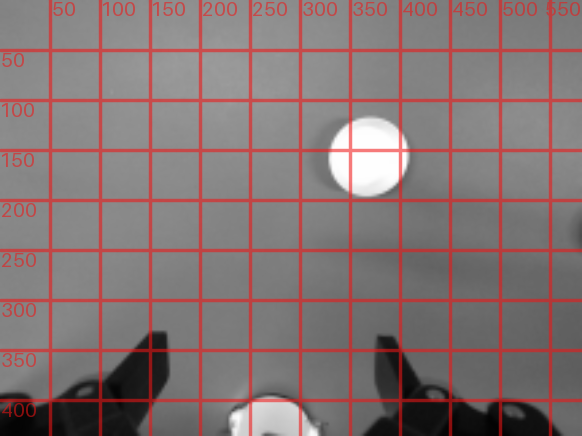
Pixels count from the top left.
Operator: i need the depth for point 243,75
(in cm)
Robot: 56.9cm or so.
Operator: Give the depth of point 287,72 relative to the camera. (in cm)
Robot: That's 56.1cm.
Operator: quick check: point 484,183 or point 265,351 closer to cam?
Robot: Point 484,183 is closer to the camera.
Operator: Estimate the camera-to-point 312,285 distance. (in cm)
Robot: About 65.2cm from the camera.
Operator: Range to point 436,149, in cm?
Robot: Depth: 57.1cm.
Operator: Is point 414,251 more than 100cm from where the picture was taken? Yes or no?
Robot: No.
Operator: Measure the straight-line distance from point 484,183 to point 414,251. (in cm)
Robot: I get 15.9cm.
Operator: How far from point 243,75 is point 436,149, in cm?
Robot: Roughly 33.5cm in a straight line.
